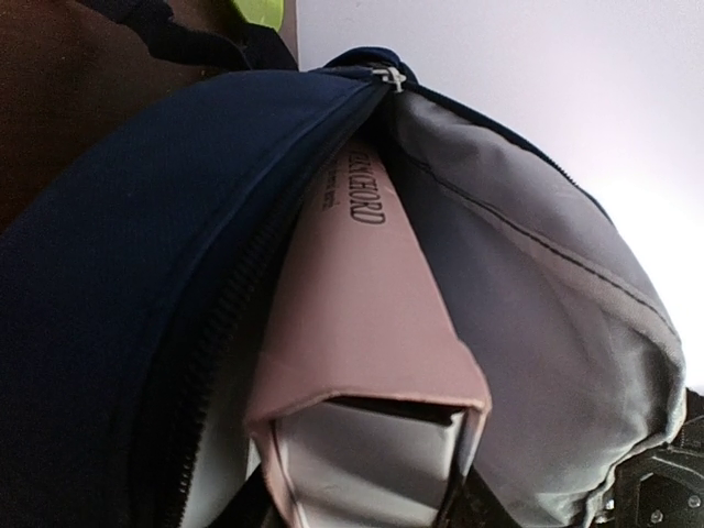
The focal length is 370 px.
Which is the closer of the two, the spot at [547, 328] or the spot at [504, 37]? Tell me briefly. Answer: Pretty sure it's the spot at [547, 328].
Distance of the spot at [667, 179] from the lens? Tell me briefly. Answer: Approximately 47 centimeters.
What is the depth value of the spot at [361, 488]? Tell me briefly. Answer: The camera is 6 centimeters from the spot at [361, 488].
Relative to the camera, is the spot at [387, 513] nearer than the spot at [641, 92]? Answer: Yes.
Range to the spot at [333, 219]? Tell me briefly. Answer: I'd estimate 10 centimeters.
